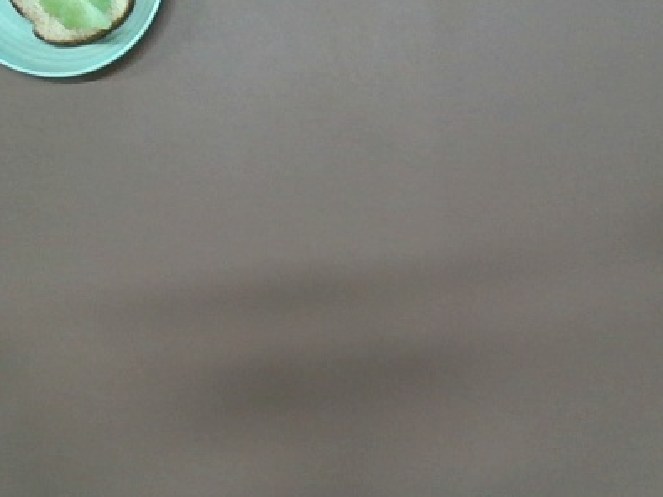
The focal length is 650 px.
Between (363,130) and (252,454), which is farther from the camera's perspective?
(252,454)

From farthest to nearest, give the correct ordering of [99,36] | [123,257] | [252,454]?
[252,454], [123,257], [99,36]

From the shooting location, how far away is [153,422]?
642 mm

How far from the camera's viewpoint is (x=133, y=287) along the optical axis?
2.022 feet

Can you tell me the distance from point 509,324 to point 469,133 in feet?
0.616

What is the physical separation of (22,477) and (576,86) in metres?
0.658

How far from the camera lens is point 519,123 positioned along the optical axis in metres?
0.591

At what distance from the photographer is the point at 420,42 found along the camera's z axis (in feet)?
1.893

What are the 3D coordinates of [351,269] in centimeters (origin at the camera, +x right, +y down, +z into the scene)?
(1.9, 2.0, 61.5)

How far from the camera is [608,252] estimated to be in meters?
0.614

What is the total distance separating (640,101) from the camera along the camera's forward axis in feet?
1.929

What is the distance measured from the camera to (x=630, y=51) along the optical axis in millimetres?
580

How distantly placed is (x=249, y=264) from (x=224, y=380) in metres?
0.119

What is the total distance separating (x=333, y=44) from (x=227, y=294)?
0.814ft

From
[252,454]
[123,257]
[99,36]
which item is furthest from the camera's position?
[252,454]

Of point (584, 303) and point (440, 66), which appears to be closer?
point (440, 66)

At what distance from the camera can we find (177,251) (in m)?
0.610

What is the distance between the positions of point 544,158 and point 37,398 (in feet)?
1.767

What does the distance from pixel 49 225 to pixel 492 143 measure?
1.362 ft

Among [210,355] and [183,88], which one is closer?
[183,88]

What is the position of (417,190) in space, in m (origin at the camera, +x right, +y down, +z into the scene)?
(0.079, -0.053, 0.601)

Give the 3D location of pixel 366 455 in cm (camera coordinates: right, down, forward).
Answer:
(3.6, 21.0, 65.1)

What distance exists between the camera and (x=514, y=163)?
1.960 feet
